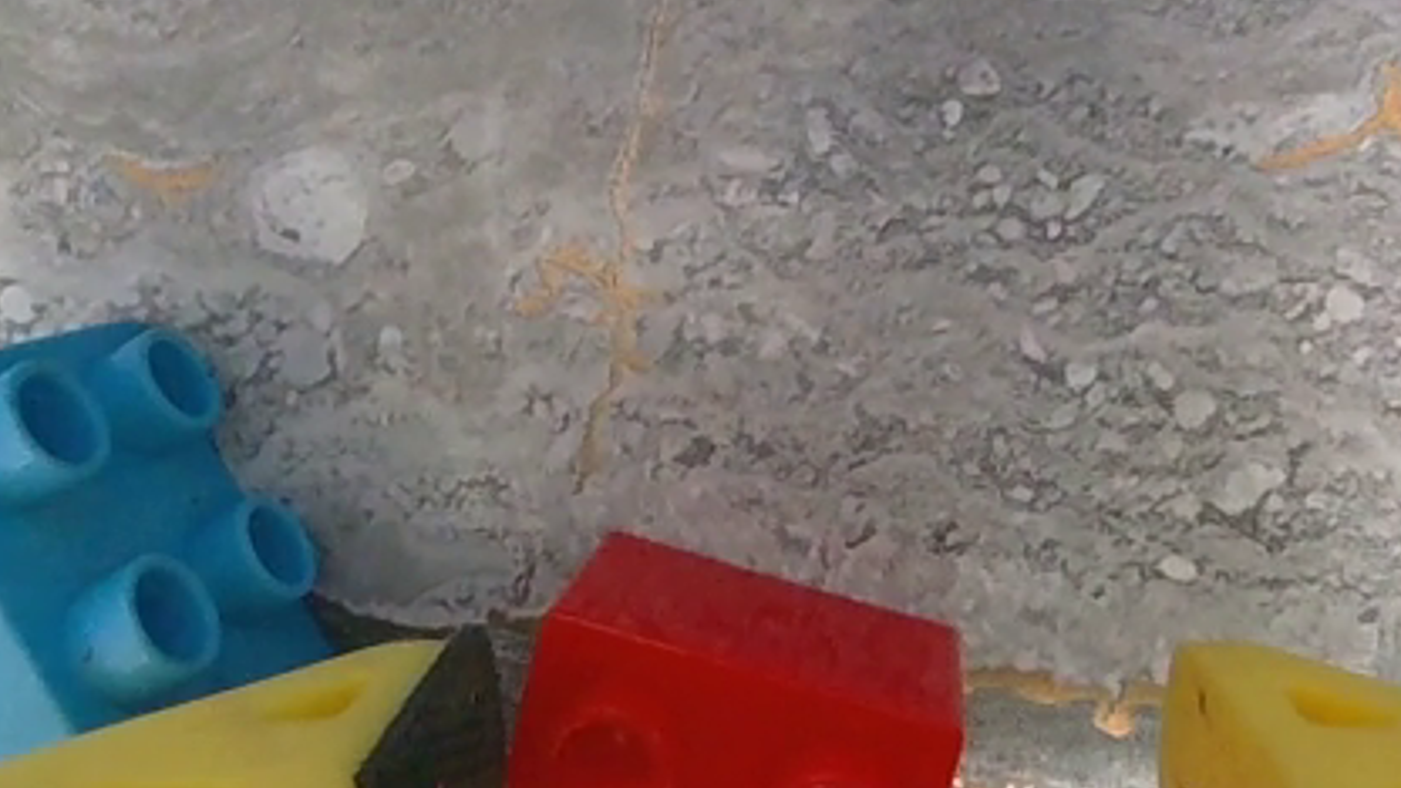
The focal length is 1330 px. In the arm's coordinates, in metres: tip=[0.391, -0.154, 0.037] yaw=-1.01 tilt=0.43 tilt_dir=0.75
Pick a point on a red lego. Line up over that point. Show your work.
Red lego: pixel (719, 772)
Where the gripper would land: (819, 714)
Gap right in the image ≈ -0.007 m
Gap up in the image ≈ -0.004 m
Image right, in the arm's axes = (cos(yaw), sin(yaw)) = (cos(-1.01), sin(-1.01)) = (0.532, -0.847)
Image up, in the arm's axes = (-sin(yaw), cos(yaw)) = (0.847, 0.532)
Move = gap right × image right + gap up × image up = -0.007 × (0.532, -0.847) + (-0.004) × (0.847, 0.532) = (-0.007, 0.004) m
New position = tip + move = (0.391, -0.154) + (-0.007, 0.004) = (0.384, -0.150) m
Distance to move = √((-0.007)² + 0.004²) = 0.008 m
Lined up already (within 0.02 m)? 0.008 < 0.02, so yes
